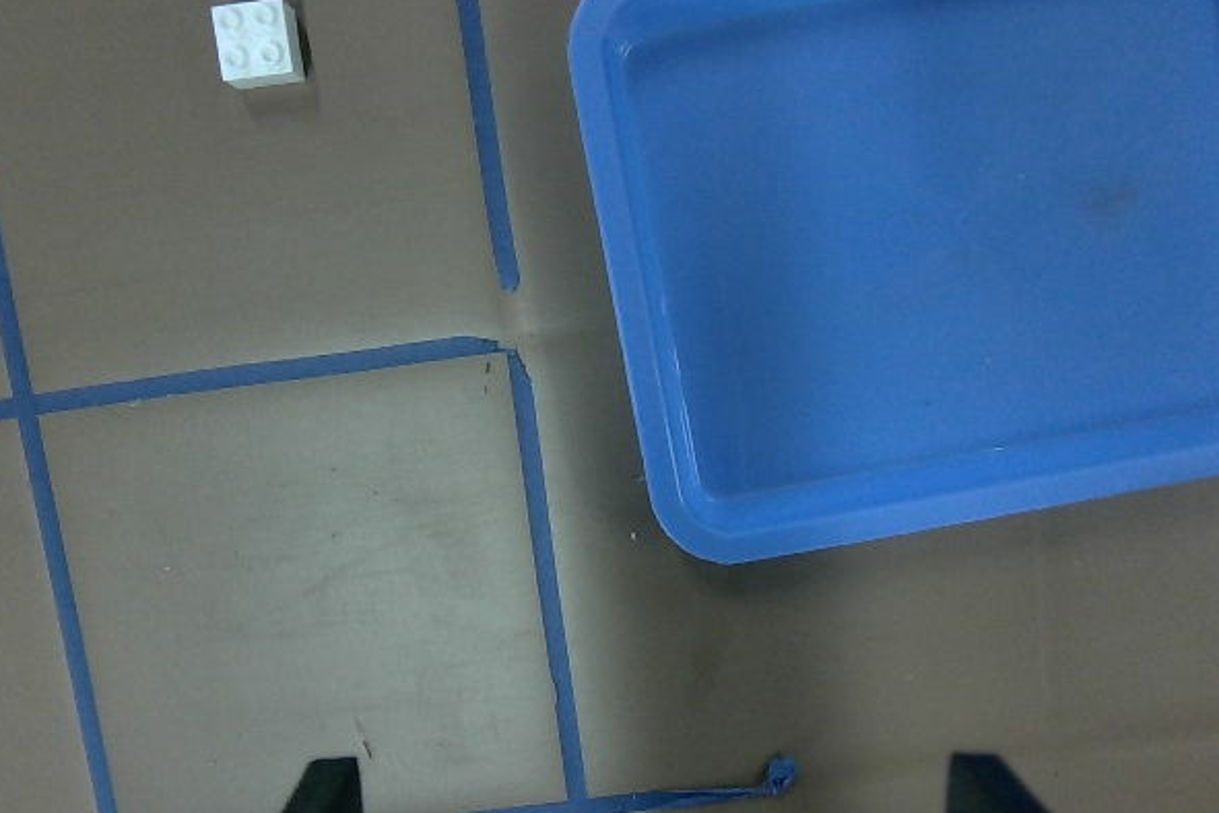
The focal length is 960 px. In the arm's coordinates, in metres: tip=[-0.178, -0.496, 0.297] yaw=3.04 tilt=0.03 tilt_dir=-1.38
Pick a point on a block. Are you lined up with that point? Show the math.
Block: at (258, 44)
Going straight down, the gripper lands at: (620, 486)
Offset right in the picture ≈ -0.157 m
Offset up in the picture ≈ 0.204 m
Picture right, in the arm's axes = (cos(yaw), sin(yaw)) = (cos(3.04), sin(3.04)) = (-0.995, 0.101)
Picture up, in the arm's axes = (-sin(yaw), cos(yaw)) = (-0.101, -0.995)
Move = offset right · picture right + offset up · picture up = -0.157 · (-0.995, 0.101) + 0.204 · (-0.101, -0.995) = (0.136, -0.219) m
Target = tip + move = (-0.178, -0.496) + (0.136, -0.219) = (-0.042, -0.715) m
Distance to move = √(0.136² + (-0.219)²) = 0.258 m
Lined up (within 0.02 m)? 0.258 ≥ 0.02, so no
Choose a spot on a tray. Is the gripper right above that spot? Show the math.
Tray: at (908, 234)
Going straight down, the gripper lands at: (620, 486)
Offset right in the picture ≈ 0.136 m
Offset up in the picture ≈ 0.116 m
Picture right, in the arm's axes = (cos(yaw), sin(yaw)) = (cos(3.04), sin(3.04)) = (-0.995, 0.101)
Picture up, in the arm's axes = (-sin(yaw), cos(yaw)) = (-0.101, -0.995)
Move = offset right · picture right + offset up · picture up = 0.136 · (-0.995, 0.101) + 0.116 · (-0.101, -0.995) = (-0.147, -0.102) m
Target = tip + move = (-0.178, -0.496) + (-0.147, -0.102) = (-0.325, -0.598) m
Distance to move = √((-0.147)² + (-0.102)²) = 0.179 m
Lined up (within 0.02 m)? 0.179 ≥ 0.02, so no
